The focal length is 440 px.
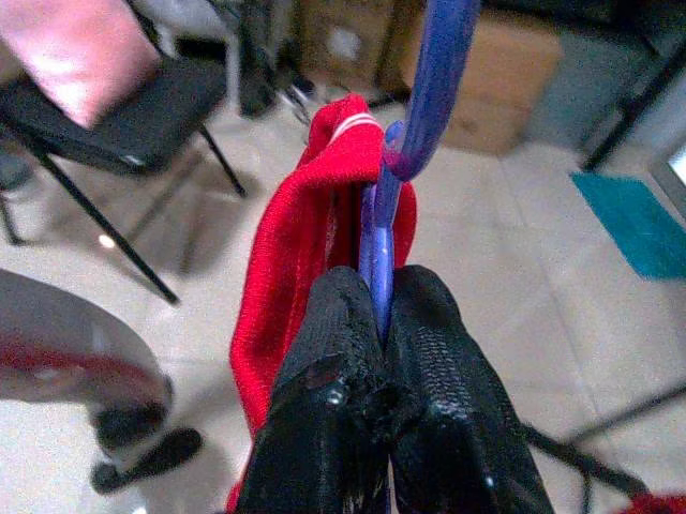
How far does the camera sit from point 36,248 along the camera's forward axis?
3.386ft

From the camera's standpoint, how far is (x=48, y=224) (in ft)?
3.551

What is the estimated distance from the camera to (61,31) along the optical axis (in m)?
0.724

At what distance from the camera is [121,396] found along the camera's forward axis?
1.608 feet

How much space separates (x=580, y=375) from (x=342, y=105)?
111.8 centimetres

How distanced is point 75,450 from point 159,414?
0.358 metres

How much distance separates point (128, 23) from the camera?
0.815 meters

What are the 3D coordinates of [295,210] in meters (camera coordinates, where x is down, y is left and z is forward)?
(-0.010, 0.011, 0.109)

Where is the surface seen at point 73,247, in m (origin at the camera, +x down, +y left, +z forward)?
(-0.007, 0.655, 1.051)

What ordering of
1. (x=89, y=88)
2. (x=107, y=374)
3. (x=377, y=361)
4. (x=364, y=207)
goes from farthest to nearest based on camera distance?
(x=89, y=88)
(x=107, y=374)
(x=364, y=207)
(x=377, y=361)

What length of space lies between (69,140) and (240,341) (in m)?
0.821

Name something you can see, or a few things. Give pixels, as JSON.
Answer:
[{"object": "blue hanger", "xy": [377, 252]}]

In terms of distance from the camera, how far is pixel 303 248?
0.118 m

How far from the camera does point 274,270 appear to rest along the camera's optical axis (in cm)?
11.7

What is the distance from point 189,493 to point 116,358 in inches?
17.78

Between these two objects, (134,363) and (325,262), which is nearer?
(325,262)

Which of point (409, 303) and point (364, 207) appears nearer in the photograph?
point (409, 303)

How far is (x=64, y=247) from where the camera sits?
1047 mm
